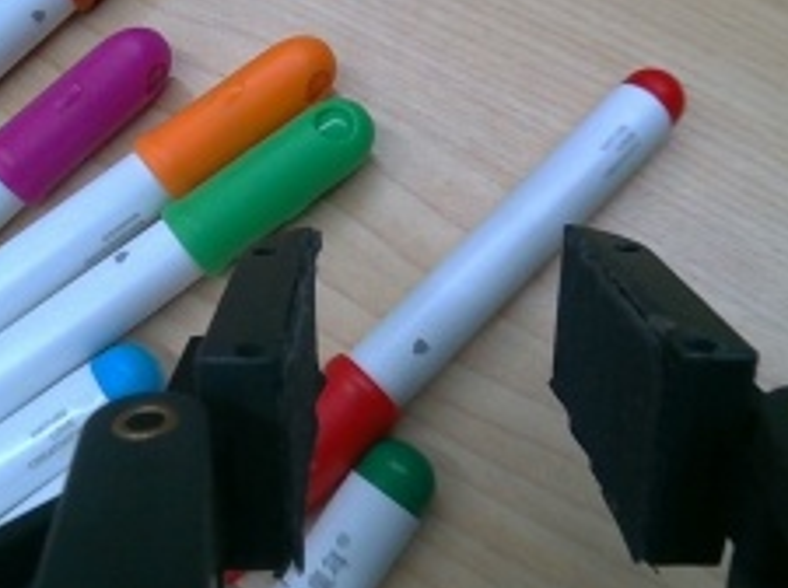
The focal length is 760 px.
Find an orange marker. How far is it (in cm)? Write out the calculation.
Pixel: (278, 85)
Edge pixels: (33, 225), (73, 279)
Span in the image = √((73 − 33)² + (279 − 225)²) = 67 px
Real span ≈ 1.4 cm
Distance = focal length × real span ÷ span in the image = 760 × 1.4 ÷ 67 = 15.9 cm
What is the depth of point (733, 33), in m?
0.176
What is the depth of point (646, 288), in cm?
8.2
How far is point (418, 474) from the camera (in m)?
0.135
